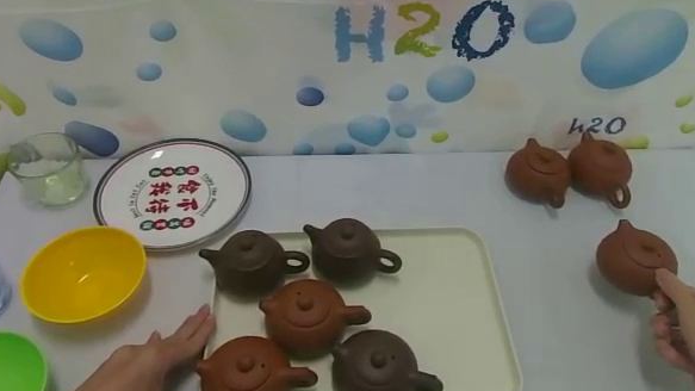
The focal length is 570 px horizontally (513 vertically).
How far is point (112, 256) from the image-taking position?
0.59m

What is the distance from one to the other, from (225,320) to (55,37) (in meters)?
0.36

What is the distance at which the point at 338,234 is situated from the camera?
23.60 inches

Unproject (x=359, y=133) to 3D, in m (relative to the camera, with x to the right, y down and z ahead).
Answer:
(0.016, -0.090, 0.738)

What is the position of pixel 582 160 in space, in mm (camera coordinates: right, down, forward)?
(295, -48, 705)

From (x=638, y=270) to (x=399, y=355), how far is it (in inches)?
10.56

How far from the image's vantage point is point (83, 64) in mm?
612

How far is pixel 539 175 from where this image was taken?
2.257 ft

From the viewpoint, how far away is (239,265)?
59.1cm

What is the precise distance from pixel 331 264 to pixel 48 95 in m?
0.39

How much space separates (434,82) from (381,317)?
0.30m

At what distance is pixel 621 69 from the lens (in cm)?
66.1

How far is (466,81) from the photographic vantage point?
663 millimetres

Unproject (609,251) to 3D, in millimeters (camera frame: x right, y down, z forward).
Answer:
(283, 66, 621)

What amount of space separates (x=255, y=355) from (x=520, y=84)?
44.2 cm

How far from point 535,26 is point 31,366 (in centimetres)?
61.1

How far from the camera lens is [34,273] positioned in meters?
0.59

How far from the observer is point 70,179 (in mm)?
668
